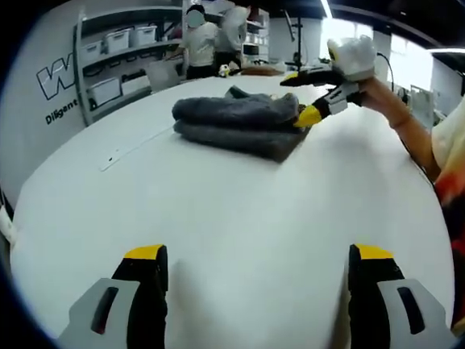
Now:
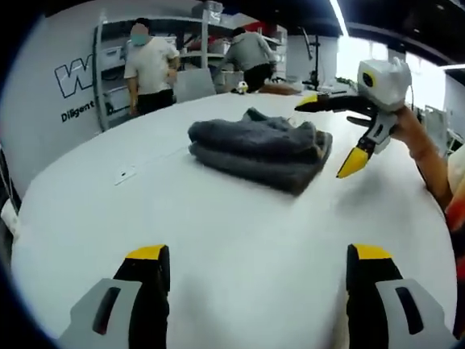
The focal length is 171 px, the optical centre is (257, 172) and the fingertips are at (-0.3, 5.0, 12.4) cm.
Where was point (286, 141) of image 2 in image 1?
[267, 111]
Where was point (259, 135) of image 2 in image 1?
[241, 106]
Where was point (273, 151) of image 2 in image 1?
[255, 122]
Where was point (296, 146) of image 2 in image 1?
[278, 116]
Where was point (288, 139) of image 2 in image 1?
[270, 109]
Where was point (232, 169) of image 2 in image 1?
[215, 141]
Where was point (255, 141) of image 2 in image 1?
[237, 112]
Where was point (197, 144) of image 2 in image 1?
[182, 122]
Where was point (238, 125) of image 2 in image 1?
[220, 99]
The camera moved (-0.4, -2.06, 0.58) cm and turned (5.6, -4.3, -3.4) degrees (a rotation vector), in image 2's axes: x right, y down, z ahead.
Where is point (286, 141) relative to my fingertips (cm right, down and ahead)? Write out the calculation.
In image 1: (267, 111)
Lens distortion: too large to triangulate
Depth by eye ≈ 25.1 cm
Right of the camera ≈ 4.4 cm
Down from the camera ≈ -4.6 cm
From the fingertips = (right, down, depth) - fingertips = (4.4, -4.6, 25.1) - (-0.3, 5.0, 12.4) = (4.7, -9.6, 12.7) cm
Between the fingers? no
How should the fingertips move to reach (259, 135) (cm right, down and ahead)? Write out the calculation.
In image 1: (241, 106)
Lens distortion: too large to triangulate
Depth by eye ≈ 27.1 cm
Right of the camera ≈ 0.4 cm
Down from the camera ≈ -6.0 cm
From the fingertips = (right, down, depth) - fingertips = (0.4, -6.0, 27.1) - (-0.3, 5.0, 12.4) = (0.7, -11.0, 14.7) cm
Between the fingers? no
